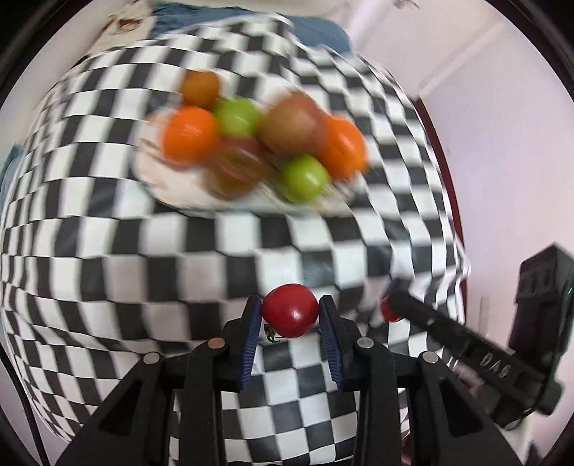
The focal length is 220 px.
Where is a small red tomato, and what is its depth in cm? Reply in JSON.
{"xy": [290, 308], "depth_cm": 10.9}
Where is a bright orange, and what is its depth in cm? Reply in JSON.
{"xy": [343, 152], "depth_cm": 20.1}
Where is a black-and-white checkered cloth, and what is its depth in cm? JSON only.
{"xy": [108, 275], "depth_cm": 14.0}
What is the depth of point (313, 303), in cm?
11.4
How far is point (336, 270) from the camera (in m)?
0.205
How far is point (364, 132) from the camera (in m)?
0.269
